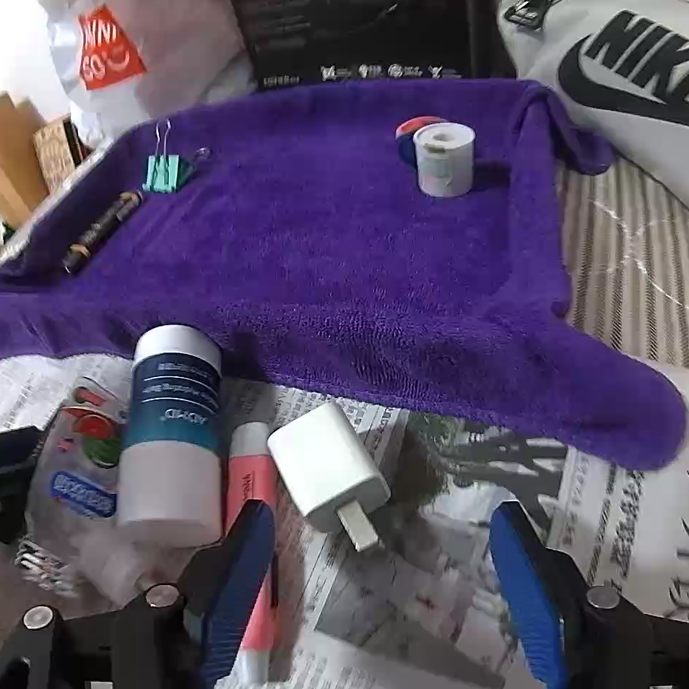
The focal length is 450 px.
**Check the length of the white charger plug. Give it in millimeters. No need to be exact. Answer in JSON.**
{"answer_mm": 43}

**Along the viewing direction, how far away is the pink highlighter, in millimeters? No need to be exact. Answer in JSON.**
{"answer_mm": 143}

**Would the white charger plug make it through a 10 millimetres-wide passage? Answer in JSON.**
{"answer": false}

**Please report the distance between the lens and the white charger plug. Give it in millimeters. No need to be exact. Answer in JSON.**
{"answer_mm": 120}

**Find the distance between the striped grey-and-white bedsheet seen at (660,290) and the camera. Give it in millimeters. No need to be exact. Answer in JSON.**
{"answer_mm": 169}

